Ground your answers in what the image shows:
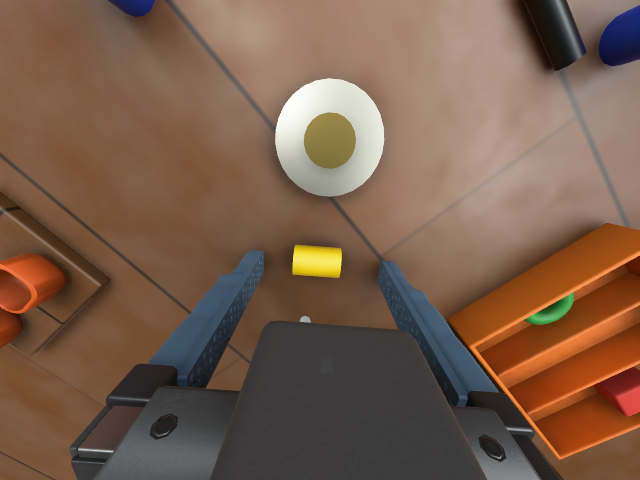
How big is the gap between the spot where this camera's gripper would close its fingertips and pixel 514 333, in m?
0.159

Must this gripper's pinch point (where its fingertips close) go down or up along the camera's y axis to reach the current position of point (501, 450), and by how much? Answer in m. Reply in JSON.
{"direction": "down", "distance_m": 0.024}

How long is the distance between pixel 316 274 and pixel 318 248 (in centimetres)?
1.7

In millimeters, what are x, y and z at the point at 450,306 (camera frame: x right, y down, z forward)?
(99, 50, 180)

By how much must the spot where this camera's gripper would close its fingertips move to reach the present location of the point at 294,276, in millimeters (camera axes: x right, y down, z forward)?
(-20, 8, 5)

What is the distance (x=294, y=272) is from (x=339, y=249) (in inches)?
1.27

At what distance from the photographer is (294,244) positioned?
0.164 m

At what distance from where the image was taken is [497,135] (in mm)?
140

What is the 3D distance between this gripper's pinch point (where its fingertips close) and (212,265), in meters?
0.078

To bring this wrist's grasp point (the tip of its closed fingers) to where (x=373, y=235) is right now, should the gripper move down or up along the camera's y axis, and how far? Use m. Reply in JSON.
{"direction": "up", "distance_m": 0.022}

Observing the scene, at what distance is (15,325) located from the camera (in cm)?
16.8

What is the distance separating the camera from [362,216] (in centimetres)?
15.7

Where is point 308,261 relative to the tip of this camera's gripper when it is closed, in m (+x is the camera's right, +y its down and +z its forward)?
(-0.008, -0.005, -0.020)

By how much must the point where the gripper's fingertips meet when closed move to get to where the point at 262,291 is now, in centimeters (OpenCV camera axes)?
(-4.4, 2.0, 0.9)

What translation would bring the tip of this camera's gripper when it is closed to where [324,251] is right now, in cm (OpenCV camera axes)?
(0.2, -1.1, -1.7)

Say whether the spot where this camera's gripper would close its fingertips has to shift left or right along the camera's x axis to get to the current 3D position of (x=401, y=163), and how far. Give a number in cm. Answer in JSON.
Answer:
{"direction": "right", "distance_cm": 4.9}

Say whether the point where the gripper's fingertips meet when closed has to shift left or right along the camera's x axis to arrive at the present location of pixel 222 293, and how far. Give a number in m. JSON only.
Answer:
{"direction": "left", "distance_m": 0.046}

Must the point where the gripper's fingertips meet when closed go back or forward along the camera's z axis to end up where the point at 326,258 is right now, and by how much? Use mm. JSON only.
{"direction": "back", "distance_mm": 20}

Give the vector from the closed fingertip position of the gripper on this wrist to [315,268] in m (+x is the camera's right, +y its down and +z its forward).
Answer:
(-0.004, -0.001, -0.020)

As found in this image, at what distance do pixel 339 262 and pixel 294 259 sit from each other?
28mm
